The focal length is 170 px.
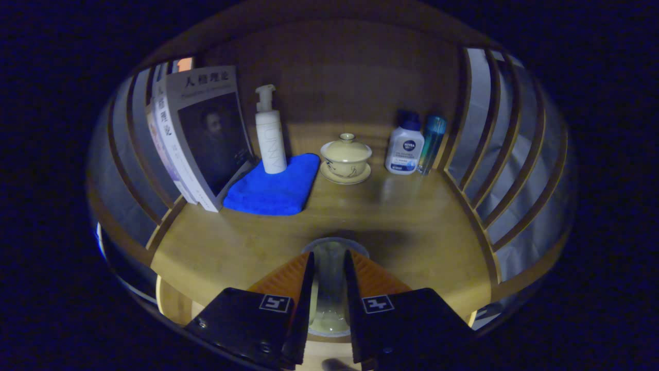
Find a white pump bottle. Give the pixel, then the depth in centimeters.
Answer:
(271,135), 25.5 centimeters

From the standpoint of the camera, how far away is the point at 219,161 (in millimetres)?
226

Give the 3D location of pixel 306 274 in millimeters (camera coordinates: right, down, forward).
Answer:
(-20, 71, 102)

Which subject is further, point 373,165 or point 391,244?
point 373,165

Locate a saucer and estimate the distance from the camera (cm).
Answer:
(346, 181), 26.5 cm

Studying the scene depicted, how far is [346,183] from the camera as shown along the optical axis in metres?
0.266

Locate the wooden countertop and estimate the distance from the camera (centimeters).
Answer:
(412, 226), 20.5 centimeters

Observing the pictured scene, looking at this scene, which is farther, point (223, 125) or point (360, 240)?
point (223, 125)

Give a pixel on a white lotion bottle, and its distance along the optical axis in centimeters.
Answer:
(405,147), 25.7 centimeters

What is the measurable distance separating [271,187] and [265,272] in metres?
0.147

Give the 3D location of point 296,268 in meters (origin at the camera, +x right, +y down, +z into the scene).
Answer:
(-0.028, 0.070, 0.109)

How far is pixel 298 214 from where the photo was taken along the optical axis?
22.8 centimetres

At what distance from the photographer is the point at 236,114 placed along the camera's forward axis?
0.807ft

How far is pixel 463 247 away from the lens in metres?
0.164

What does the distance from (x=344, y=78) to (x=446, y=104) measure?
0.195 m

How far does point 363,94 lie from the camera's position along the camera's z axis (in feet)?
0.763

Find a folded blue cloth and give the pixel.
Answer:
(275, 188)

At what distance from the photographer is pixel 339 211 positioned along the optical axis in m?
0.234

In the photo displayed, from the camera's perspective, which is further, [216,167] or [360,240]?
[216,167]

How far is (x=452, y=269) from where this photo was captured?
0.140 meters

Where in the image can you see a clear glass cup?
(329, 281)

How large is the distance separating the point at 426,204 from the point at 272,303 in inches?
10.11

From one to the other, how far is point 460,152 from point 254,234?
38.2 centimetres
